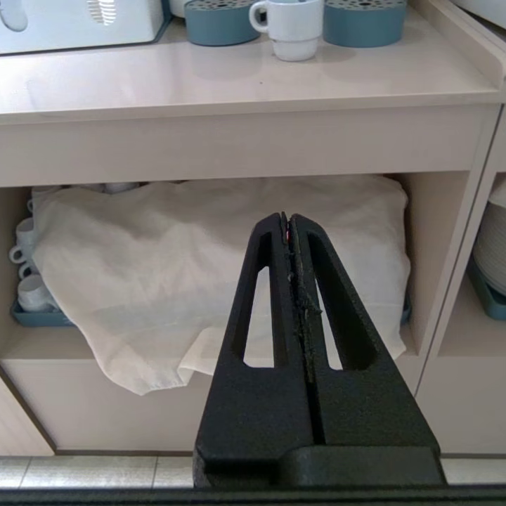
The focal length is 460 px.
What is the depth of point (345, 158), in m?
0.57
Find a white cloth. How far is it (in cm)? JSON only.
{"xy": [139, 250], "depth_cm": 85.0}
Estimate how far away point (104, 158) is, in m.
0.59
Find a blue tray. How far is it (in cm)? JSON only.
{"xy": [498, 306], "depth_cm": 87.2}
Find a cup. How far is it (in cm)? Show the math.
Location: (292, 25)
Opposite edges: (258, 30), (322, 30)
Size in the image = 322 - 258 = 64 px
True size ≈ 8.7 cm
Distance from the camera = focal length × true size / size in the image = 460 × 8.7 / 64 = 62.5 cm
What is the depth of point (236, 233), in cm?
81.7
